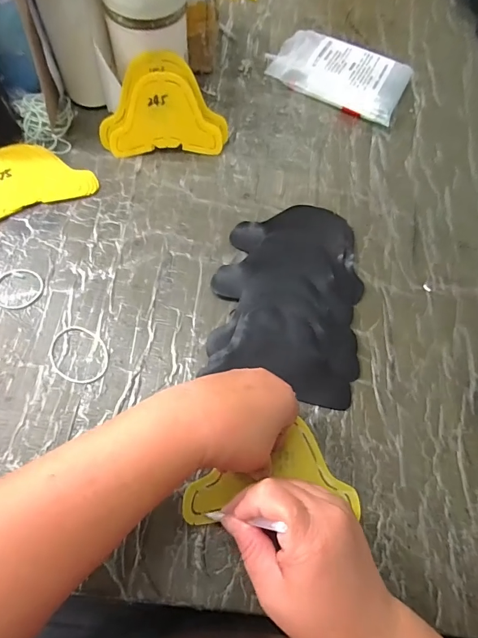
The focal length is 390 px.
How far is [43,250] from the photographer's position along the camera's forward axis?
1.341 feet

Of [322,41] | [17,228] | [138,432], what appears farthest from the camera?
[322,41]

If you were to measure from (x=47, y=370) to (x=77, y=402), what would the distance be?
0.042 metres

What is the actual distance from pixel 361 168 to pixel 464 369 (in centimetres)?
25.8

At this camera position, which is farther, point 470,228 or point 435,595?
point 470,228

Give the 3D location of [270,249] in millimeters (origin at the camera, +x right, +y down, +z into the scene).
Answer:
(33, -73, 417)

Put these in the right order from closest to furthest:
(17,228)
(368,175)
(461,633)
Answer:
(461,633) < (17,228) < (368,175)

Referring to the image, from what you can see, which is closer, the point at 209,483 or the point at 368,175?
the point at 209,483

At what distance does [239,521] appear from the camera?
0.856ft

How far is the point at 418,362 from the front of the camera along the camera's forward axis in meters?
0.385

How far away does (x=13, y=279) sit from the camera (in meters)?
0.392

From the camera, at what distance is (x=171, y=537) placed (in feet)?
1.019

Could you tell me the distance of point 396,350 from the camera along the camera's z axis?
38.8cm

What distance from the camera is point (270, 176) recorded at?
1.535ft

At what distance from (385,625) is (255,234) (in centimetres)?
34.0

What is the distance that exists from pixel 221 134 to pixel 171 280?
195mm

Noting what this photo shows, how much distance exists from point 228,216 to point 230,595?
1.156 ft

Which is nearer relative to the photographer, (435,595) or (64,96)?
(435,595)

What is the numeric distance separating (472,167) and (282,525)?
48.0 cm

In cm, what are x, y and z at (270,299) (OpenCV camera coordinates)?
(3.1, -1.9, 39.0)

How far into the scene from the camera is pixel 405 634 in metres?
0.235

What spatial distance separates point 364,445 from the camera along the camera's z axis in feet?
1.146

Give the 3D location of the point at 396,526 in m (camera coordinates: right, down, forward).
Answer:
(0.129, 0.170, 0.324)
